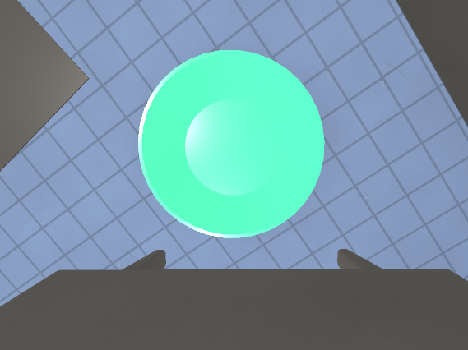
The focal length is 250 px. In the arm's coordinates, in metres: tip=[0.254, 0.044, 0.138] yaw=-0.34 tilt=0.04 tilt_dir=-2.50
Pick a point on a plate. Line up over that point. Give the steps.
Plate: at (231, 144)
Where the gripper would land: (252, 225)
Offset right in the picture ≈ -0.019 m
Offset up in the picture ≈ 0.070 m
Picture right, in the arm's axes = (cos(yaw), sin(yaw)) = (cos(-0.34), sin(-0.34)) = (0.943, -0.333)
Picture up, in the arm's axes = (-sin(yaw), cos(yaw)) = (0.333, 0.943)
Move = offset right × picture right + offset up × picture up = -0.019 × (0.943, -0.333) + 0.070 × (0.333, 0.943) = (0.005, 0.072) m
New position = tip + move = (0.254, 0.044) + (0.005, 0.072) = (0.259, 0.116) m
Distance to move = √(0.005² + 0.072²) = 0.072 m
Lined up already (within 0.02 m)? 0.072 ≥ 0.02, so no
